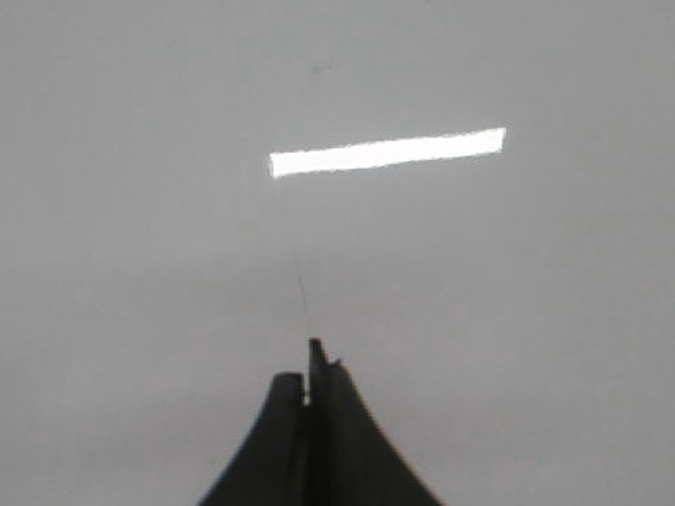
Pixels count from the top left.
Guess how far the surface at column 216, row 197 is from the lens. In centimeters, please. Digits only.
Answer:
28.8
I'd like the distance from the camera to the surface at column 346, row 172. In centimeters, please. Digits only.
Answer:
28.9
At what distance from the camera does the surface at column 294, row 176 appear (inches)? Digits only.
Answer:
11.4
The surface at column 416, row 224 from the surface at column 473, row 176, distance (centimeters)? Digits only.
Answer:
3.0
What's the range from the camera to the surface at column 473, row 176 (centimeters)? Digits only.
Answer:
28.9
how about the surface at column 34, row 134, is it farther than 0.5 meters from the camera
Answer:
no
